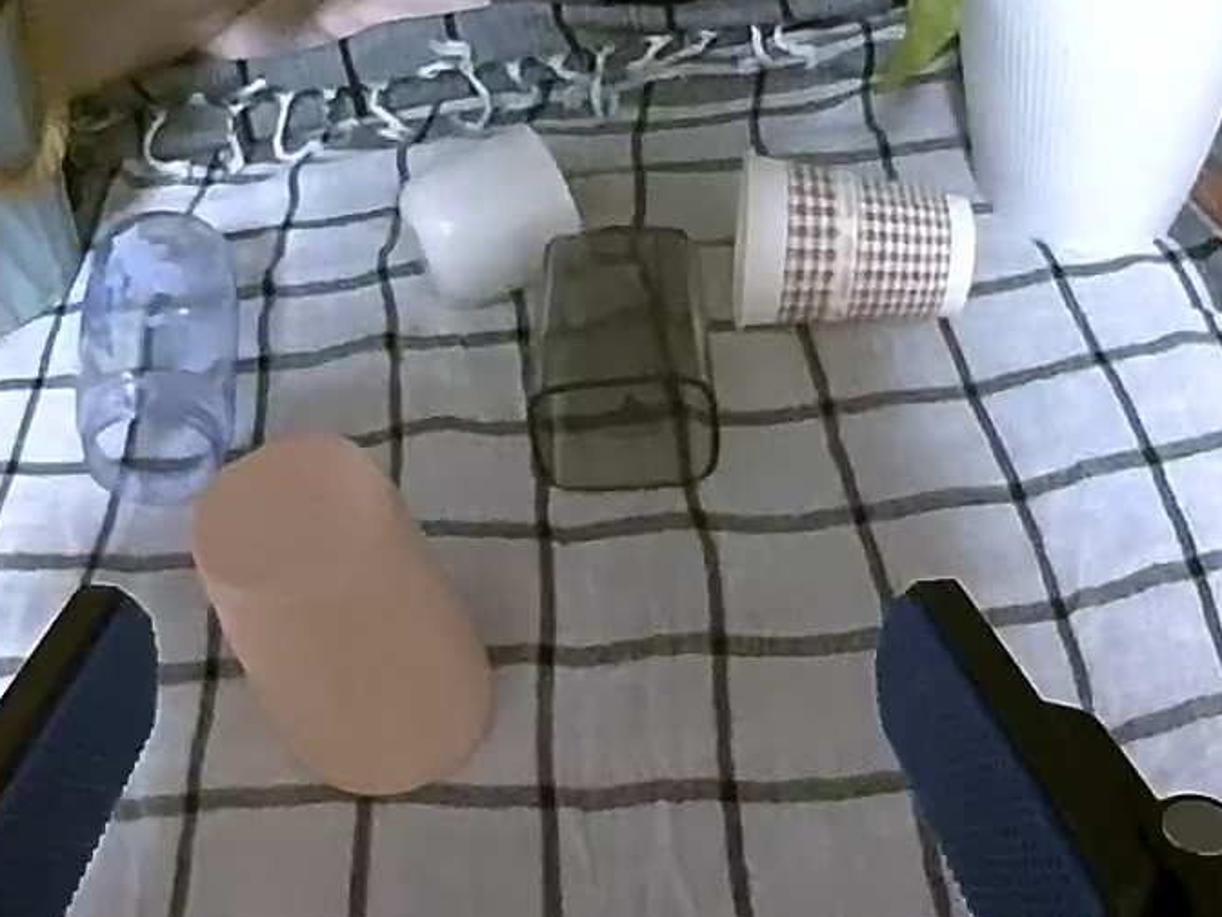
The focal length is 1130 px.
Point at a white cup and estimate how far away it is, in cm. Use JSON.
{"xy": [482, 204], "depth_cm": 46.9}
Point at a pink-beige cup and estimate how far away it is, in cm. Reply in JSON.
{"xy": [331, 597], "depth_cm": 27.8}
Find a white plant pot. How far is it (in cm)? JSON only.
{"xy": [1099, 64], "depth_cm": 39.2}
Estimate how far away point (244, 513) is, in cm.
29.8
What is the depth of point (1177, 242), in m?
0.455
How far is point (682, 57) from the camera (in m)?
0.599
